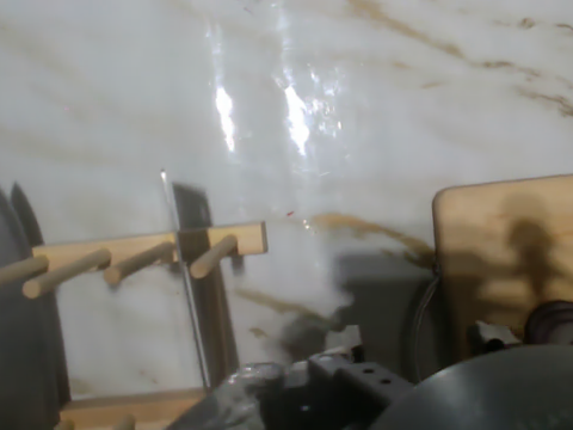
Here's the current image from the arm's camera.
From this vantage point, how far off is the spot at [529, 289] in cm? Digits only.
35.7
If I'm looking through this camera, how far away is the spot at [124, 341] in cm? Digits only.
39.4
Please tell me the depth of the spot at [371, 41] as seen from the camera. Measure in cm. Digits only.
37.0
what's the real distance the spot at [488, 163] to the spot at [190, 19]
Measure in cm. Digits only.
22.8
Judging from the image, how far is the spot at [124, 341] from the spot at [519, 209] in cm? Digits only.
29.0
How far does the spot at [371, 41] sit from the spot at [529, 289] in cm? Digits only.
20.0
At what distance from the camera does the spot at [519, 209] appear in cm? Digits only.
35.3
